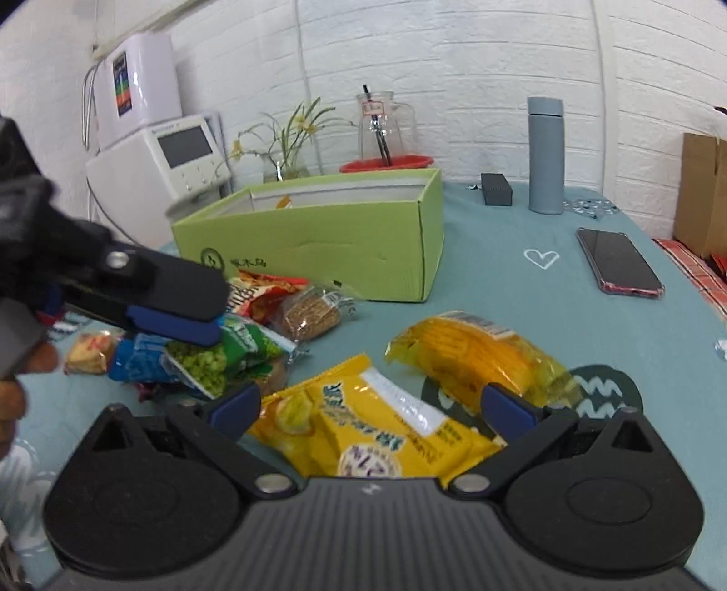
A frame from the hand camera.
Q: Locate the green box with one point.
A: (318,246)
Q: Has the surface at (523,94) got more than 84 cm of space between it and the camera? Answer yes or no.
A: no
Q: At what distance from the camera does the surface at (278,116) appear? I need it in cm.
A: 75.1
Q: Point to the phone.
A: (618,264)
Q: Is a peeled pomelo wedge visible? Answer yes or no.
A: no
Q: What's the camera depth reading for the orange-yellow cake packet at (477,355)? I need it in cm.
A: 17.8
